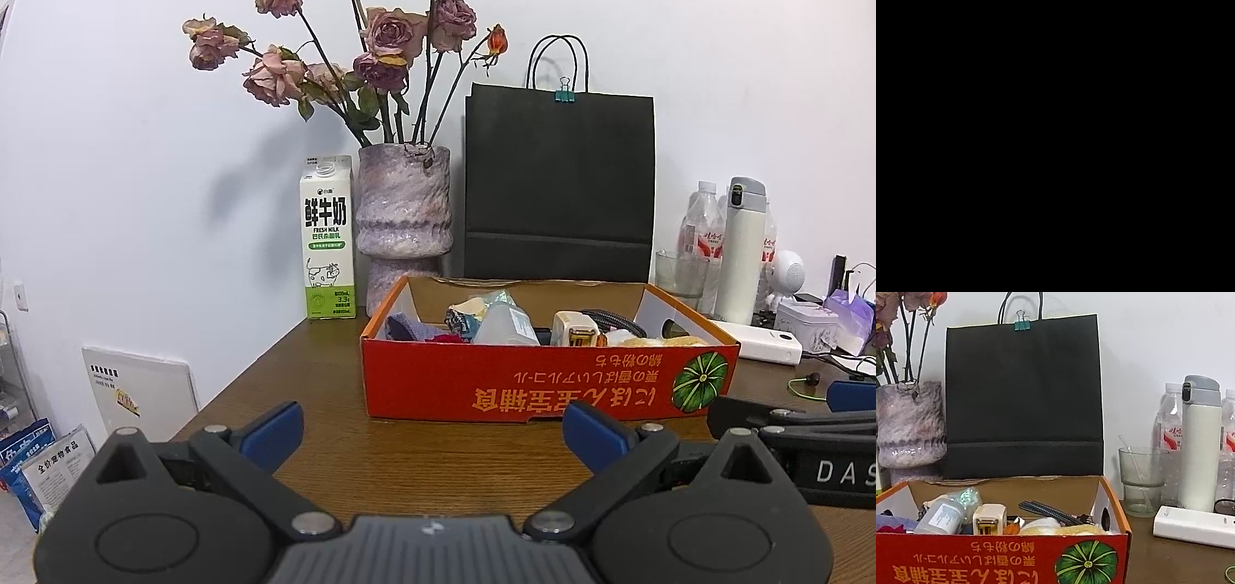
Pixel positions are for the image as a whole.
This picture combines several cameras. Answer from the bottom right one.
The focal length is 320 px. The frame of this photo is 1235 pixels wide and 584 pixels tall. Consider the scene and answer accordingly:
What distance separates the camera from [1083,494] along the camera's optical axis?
0.507 meters

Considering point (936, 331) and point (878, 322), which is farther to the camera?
point (936, 331)

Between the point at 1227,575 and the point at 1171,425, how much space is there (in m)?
0.304

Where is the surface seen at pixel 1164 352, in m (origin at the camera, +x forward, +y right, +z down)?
(0.602, 0.212, -0.175)

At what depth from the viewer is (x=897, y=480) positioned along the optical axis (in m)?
0.534

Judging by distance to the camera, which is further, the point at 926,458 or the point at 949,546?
the point at 926,458

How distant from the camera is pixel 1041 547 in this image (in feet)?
0.917

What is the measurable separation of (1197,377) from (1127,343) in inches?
7.15

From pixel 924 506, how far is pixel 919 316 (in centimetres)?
39.2

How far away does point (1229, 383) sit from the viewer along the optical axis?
1.969 ft

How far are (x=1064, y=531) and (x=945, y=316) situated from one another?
0.513 meters

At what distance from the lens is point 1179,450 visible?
1.836ft

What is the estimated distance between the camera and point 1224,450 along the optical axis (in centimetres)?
56.4

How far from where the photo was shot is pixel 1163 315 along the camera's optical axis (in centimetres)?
59.3

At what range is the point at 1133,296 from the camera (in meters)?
0.592

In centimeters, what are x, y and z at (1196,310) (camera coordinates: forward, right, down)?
(58.7, 28.8, -27.3)

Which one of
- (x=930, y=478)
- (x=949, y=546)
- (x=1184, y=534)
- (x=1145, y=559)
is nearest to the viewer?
(x=949, y=546)

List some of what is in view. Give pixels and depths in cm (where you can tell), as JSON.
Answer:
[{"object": "glass", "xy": [1142, 479]}, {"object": "braided black cable", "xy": [1048, 512]}, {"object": "white power bank", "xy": [1204, 534], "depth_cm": 40.2}, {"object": "pale plastic bottle", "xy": [938, 518], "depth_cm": 33.4}, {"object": "purple cloth", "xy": [882, 523], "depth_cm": 35.6}, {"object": "white charger plug", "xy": [987, 520], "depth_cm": 33.5}]
